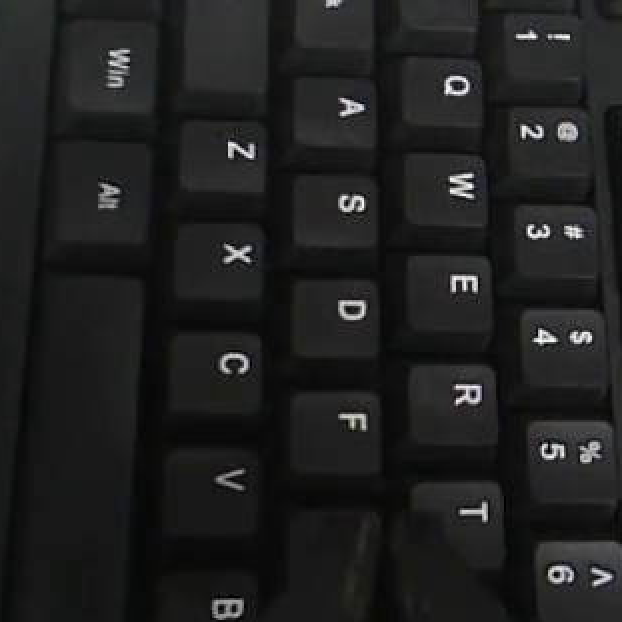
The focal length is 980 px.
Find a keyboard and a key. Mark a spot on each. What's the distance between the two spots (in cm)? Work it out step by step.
Keyboard: at (337, 219), depth ≈ 16.7 cm
Key: at (105, 85), depth ≈ 17.1 cm
Gap across the image ≈ 4.6 cm
Depth gap = 17.1 − 16.7 = 0.4 cm
Straight-line distance = √(gap across the image² + depth gap²) = √(4.6² + 0.4²) = 4.6 cm
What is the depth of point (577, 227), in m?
0.170
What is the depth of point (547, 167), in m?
0.173
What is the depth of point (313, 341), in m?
0.160
